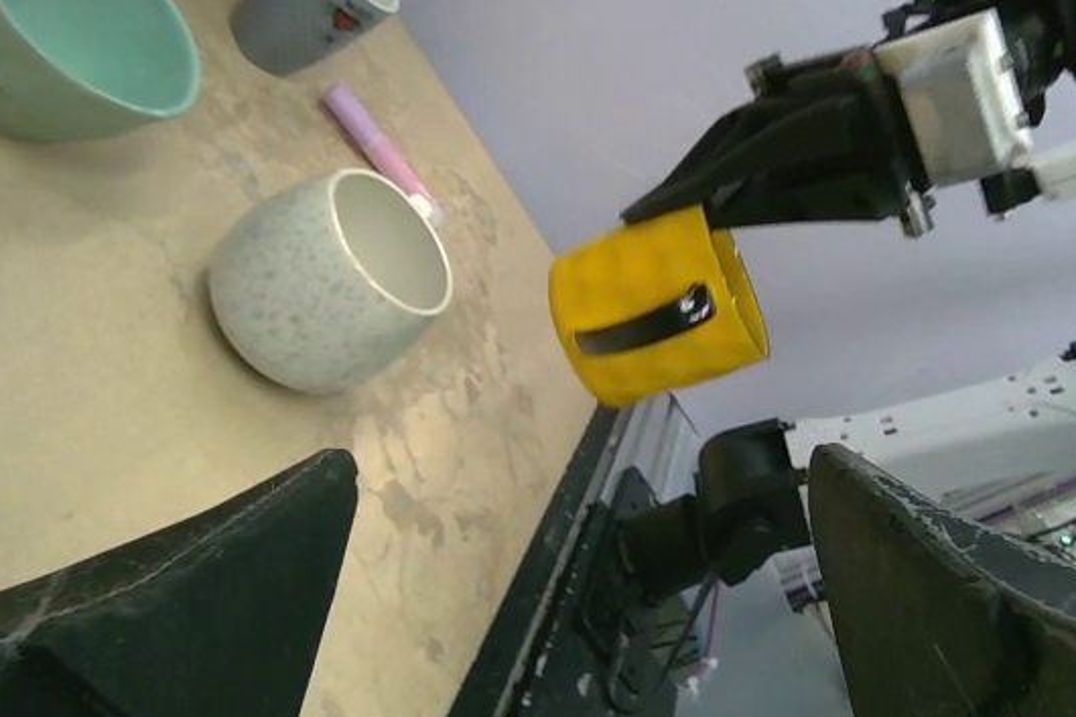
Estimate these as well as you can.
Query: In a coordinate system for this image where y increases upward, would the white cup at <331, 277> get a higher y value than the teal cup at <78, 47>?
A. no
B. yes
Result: A
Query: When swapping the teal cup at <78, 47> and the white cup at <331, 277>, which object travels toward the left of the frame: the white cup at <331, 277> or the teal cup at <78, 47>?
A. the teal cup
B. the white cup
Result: B
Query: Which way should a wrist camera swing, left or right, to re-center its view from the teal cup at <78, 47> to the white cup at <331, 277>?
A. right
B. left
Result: A
